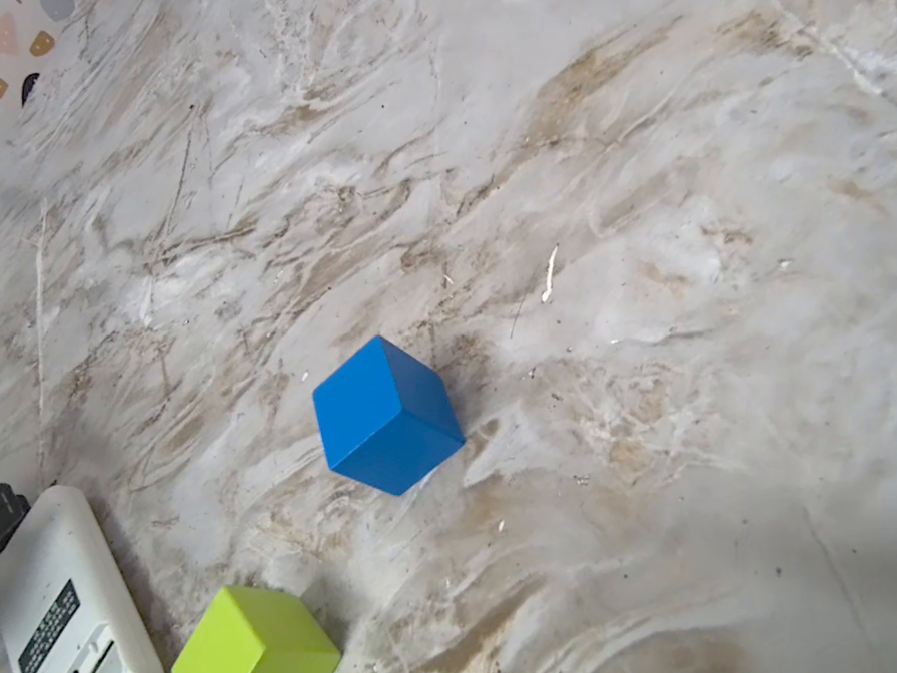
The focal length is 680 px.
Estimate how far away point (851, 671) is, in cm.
14.0
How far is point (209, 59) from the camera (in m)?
0.422
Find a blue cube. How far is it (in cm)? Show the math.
Pixel: (390, 432)
Edges: (331, 466), (437, 375)
Apparent span = √((437 - 331)² + (466 - 375)²) = 140 px
Physical span ≈ 4.2 cm
Distance from the camera = focal length · physical span / apparent span = 680 · 4.2 / 140 = 20.4 cm
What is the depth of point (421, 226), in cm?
26.0
